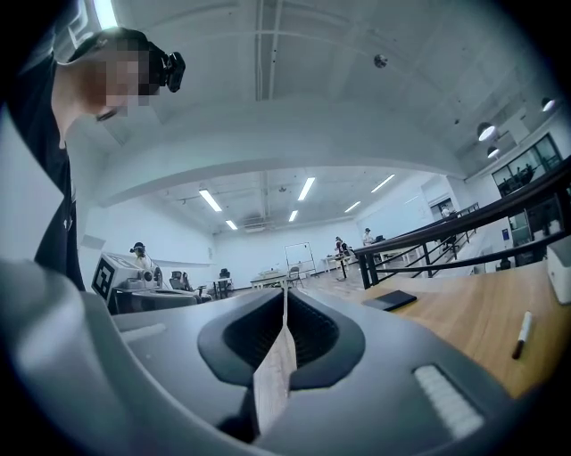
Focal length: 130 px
Is the separation between the surface at (347, 289) and the camera under 100 centimetres? Answer: no
Tell me how far into the scene the notebook located at (390, 300) sits, measured from the camera. Give it in centimetres. Round it. Spell it out. Answer: forty-nine centimetres
what depth is the surface at (392, 304) at
Give it in centimetres. Round it. Spell it out. Answer: forty-five centimetres
Length of the straight line joining the surface at (318, 271) and the notebook located at (390, 300)? Give it in centimetres. Round it. Spell it out. Answer: five hundred sixty-eight centimetres
what is distance of the surface at (344, 210) to the camera
Give it in centimetres. Round it. Spell it out. Answer: six hundred sixteen centimetres
Check whether the distance from the camera to the surface at (179, 224) is below 300 centimetres. Answer: no
The surface at (401, 175) is how far from the camera? Give it in centimetres. Round it. Spell it out. Answer: four hundred ten centimetres
What's the distance between the surface at (335, 209) and the surface at (179, 224)? Give it in centimetres. Round it. Spell it out. Answer: six hundred forty-two centimetres
